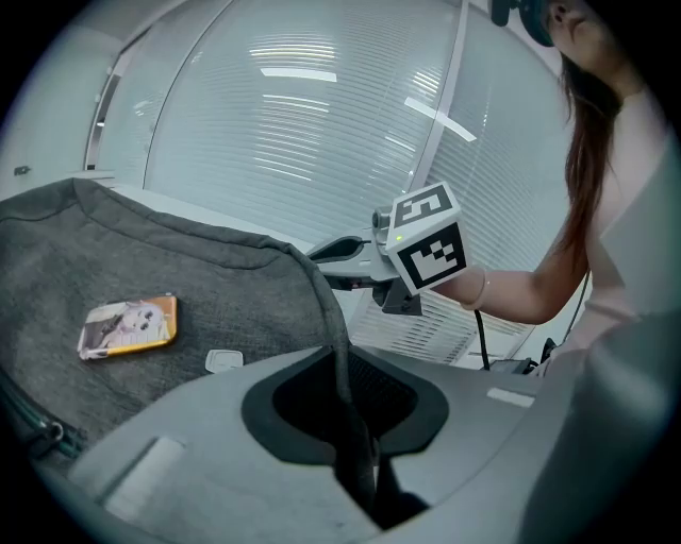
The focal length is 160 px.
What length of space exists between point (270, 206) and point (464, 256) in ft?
1.646

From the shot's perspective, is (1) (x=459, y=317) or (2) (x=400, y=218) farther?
(1) (x=459, y=317)

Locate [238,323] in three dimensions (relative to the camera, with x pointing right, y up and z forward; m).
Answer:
(-0.072, -0.038, 0.099)

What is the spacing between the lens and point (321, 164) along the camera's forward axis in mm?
411

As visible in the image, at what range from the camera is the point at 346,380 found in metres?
0.097

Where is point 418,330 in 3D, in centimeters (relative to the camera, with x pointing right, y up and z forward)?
(31.4, -25.0, 58.9)

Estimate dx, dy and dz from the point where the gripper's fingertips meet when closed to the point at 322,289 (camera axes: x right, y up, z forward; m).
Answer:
(-0.023, 0.036, 0.025)

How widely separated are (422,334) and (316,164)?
0.729 metres

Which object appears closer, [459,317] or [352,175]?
[352,175]

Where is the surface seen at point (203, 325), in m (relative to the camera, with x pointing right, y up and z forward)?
(-0.092, -0.038, 0.085)

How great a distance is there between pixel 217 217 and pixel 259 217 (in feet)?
0.436

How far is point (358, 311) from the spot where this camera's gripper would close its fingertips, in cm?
46.3

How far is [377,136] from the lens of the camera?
0.377m

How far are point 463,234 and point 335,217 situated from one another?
397mm

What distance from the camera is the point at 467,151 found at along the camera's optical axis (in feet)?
1.193

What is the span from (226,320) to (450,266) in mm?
183

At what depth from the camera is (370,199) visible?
1.453 feet

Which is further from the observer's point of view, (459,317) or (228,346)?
(459,317)

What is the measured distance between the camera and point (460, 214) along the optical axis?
9.7 cm

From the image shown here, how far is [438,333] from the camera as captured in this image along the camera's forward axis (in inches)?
23.44

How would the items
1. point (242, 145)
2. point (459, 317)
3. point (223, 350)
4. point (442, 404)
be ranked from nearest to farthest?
point (442, 404) < point (223, 350) < point (242, 145) < point (459, 317)

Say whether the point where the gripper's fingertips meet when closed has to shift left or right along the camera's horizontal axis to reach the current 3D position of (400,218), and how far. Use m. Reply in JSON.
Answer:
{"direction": "right", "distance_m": 0.047}

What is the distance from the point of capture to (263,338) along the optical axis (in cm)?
11.1

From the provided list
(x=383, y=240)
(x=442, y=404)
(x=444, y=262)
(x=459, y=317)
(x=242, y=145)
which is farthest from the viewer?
(x=459, y=317)

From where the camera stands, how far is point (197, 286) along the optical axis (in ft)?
0.343

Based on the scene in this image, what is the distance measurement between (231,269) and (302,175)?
0.389 m

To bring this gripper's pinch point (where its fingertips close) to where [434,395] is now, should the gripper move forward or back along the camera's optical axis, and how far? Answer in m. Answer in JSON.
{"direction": "back", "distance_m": 0.063}
